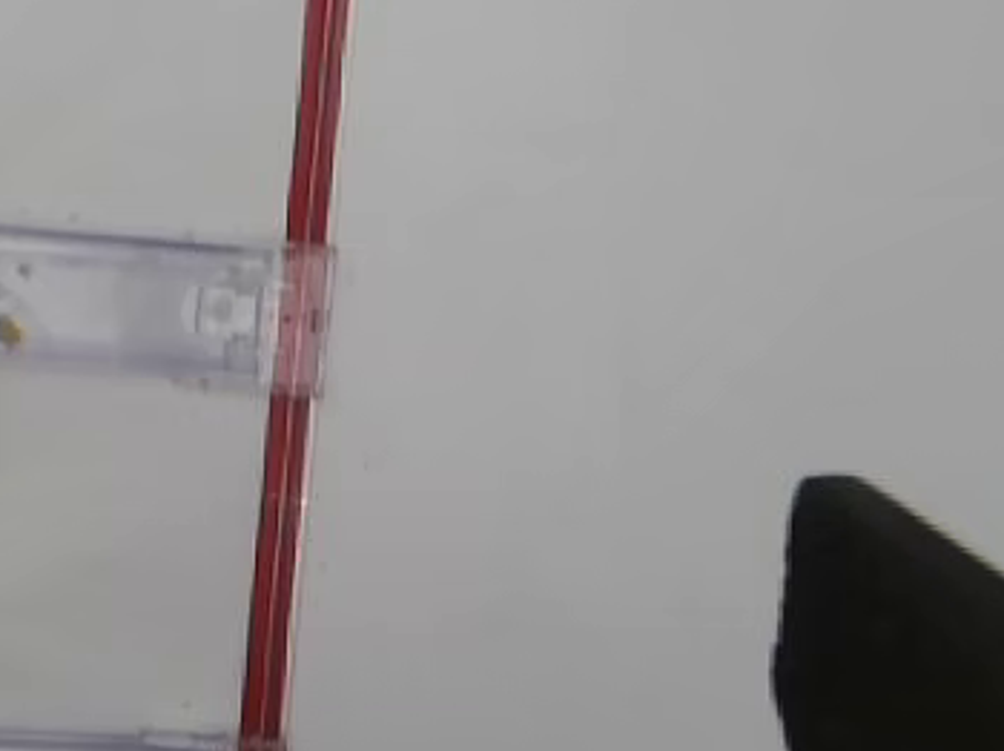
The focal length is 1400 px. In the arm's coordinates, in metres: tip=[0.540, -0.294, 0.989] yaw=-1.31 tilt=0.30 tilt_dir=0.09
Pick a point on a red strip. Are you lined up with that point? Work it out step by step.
Red strip: pixel (316, 196)
Spot straight below the gripper: (247, 257)
Gap right in the picture ~ 0.017 m
Gap up in the picture ~ 0.015 m
Picture right, in the arm's axes = (cos(yaw), sin(yaw)) = (cos(-1.31), sin(-1.31)) = (0.258, -0.966)
Picture up, in the arm's axes = (-sin(yaw), cos(yaw)) = (0.966, 0.258)
Move = gap right * picture right + gap up * picture up = 0.017 * (0.258, -0.966) + 0.015 * (0.966, 0.258) = (0.019, -0.013) m
Target = tip + move = (0.540, -0.294) + (0.019, -0.013) = (0.559, -0.307) m
Length of the move = sqrt(0.019**2 + (-0.013)**2) = 0.023 m
Lined up (within 0.02 m)? 0.023 >= 0.02, so no
